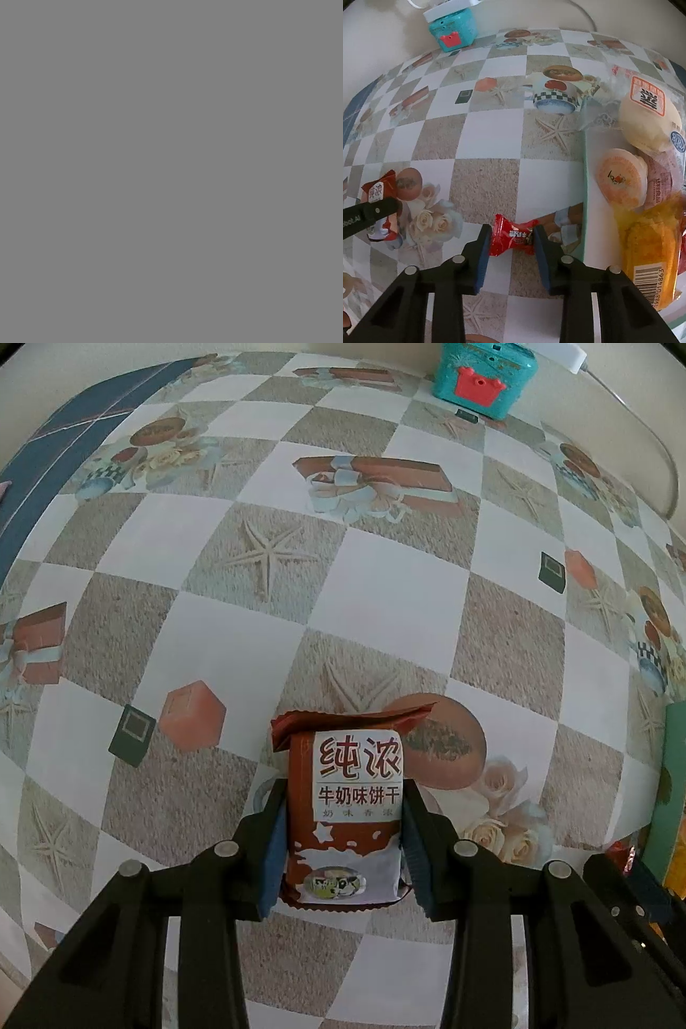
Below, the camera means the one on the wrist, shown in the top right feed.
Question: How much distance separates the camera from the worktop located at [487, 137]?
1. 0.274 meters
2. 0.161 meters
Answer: 2.

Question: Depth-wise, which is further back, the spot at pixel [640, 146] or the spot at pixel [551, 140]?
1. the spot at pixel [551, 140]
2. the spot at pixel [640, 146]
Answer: 1.

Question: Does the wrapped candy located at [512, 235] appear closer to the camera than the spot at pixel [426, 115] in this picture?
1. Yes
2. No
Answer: 1.

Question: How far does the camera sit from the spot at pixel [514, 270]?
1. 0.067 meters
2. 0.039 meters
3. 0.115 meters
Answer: 3.

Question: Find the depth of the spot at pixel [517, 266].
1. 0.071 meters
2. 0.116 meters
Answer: 2.

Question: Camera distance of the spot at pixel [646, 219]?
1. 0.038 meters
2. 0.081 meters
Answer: 2.

